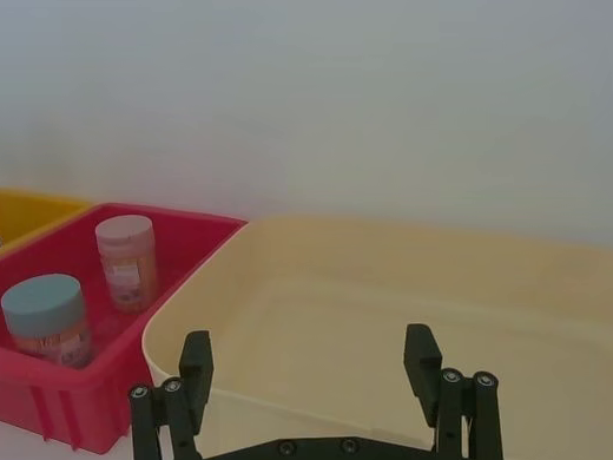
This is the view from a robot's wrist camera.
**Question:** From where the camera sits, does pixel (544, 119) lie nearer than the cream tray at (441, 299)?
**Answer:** Yes

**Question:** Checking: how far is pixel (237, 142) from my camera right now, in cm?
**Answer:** Approx. 45.5 centimeters

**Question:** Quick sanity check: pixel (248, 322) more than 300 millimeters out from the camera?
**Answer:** Yes

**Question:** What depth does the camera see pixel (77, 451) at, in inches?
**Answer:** Approx. 11.4 inches

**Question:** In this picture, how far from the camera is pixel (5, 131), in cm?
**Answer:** Approx. 52.4 centimeters

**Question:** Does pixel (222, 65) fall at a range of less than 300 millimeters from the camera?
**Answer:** No

